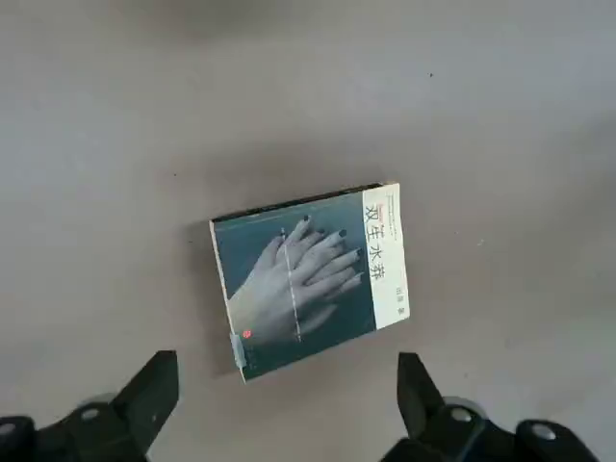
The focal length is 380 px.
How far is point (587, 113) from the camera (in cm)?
52.0
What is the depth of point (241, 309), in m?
0.354
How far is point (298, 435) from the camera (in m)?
0.444
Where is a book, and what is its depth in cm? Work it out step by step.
Location: (313, 269)
Edge pixels: (301, 199), (332, 345)
Apparent span = sqrt((332 - 301)^2 + (345 - 199)^2) = 149 px
Physical span: about 16.3 cm
Distance from the camera = focal length * physical span / apparent span = 380 * 16.3 / 149 = 41.6 cm
